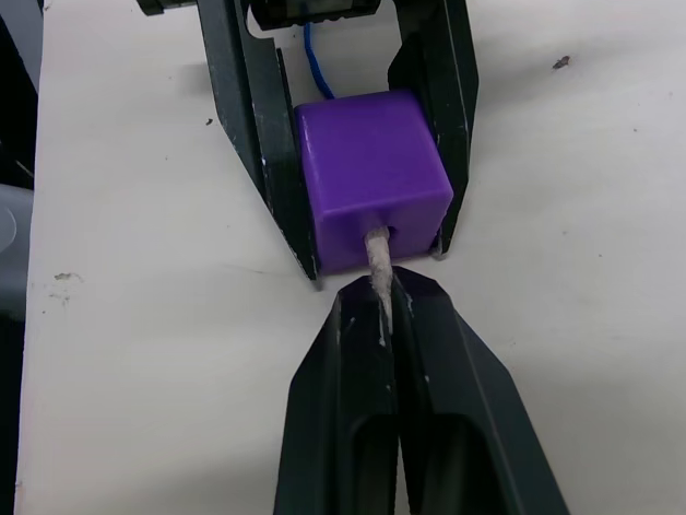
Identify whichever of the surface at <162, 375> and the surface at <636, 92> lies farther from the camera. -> The surface at <636, 92>
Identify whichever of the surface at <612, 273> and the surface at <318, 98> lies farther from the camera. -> The surface at <318, 98>
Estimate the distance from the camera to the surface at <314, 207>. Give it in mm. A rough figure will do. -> Approximately 88 mm
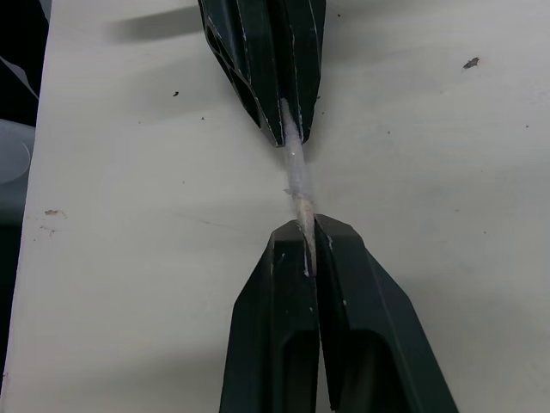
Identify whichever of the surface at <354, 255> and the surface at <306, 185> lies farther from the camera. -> The surface at <306, 185>
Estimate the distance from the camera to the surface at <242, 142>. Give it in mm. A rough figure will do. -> Approximately 110 mm
